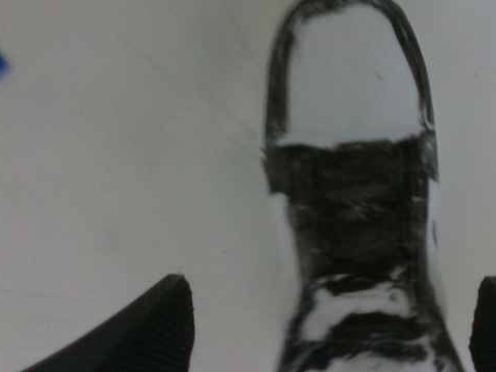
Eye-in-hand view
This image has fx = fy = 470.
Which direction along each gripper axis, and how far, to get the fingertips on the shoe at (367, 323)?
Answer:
0.8 cm right, 0.4 cm down and 0.0 cm forward.
